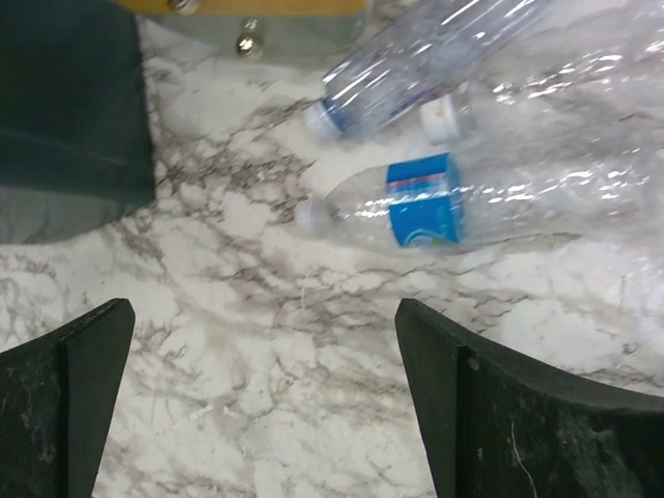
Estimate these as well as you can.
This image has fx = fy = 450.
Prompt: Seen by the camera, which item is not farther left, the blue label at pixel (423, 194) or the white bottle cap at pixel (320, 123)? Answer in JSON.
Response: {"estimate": "the blue label"}

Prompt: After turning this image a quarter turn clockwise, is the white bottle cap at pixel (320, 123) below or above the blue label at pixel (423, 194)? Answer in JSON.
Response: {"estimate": "above"}

